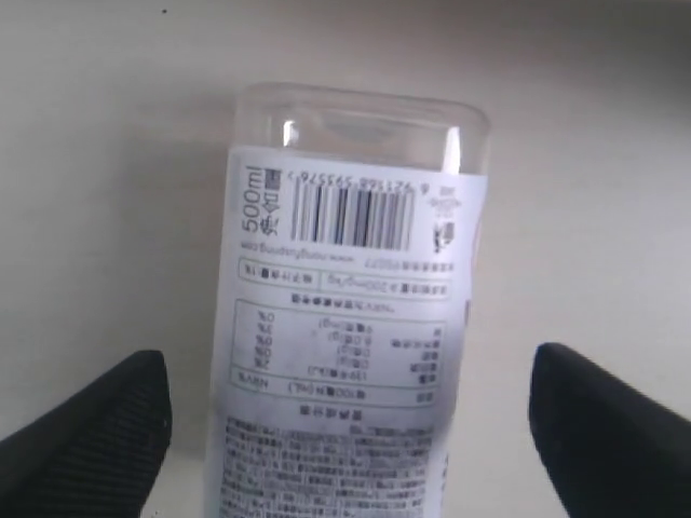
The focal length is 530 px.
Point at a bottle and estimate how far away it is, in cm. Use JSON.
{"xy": [356, 189], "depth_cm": 11.2}
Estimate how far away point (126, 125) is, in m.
0.172
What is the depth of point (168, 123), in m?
0.172
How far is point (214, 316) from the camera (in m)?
0.182
